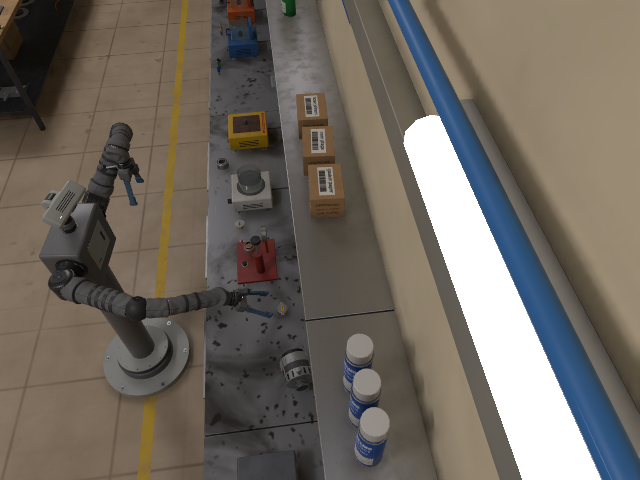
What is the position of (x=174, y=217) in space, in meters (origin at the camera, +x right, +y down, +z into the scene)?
(-1.161, -0.180, 3.963)

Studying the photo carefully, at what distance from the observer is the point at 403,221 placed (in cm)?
121.1

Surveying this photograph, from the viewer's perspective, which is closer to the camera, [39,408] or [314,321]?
[314,321]

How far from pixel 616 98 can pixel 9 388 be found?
11.838 ft

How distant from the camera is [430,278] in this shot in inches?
40.63

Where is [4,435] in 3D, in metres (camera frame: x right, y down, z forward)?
(-1.852, 1.148, 2.915)

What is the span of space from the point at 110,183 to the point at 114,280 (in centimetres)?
50.3

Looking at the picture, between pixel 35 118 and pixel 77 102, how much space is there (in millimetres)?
499

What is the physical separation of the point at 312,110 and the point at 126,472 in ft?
7.458

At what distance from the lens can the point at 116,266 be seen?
12.037 ft

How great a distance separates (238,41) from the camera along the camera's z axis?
3697 millimetres

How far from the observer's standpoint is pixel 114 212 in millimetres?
4005

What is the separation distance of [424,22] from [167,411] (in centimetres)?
276.6

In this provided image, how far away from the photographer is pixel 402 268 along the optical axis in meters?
1.276

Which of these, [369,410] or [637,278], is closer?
[637,278]

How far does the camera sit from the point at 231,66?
12.099 feet

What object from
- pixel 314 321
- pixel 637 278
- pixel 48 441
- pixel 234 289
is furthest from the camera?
pixel 48 441

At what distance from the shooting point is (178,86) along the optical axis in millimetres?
5077

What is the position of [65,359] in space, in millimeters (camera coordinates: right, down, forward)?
(-1646, 773, 3211)

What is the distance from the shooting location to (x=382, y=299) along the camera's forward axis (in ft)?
4.699

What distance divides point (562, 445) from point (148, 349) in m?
2.942

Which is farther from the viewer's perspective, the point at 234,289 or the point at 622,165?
the point at 234,289

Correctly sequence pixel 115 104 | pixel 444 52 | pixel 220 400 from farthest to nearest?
1. pixel 115 104
2. pixel 220 400
3. pixel 444 52
